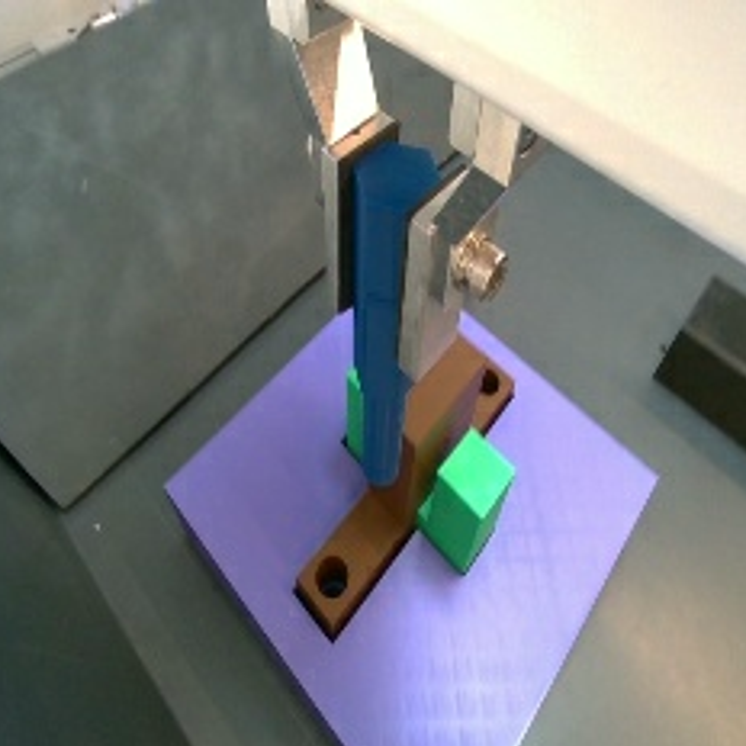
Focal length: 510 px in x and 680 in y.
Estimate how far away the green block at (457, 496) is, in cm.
25.1
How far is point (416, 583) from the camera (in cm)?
29.7
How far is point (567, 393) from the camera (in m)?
0.43
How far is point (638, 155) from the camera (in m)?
0.07
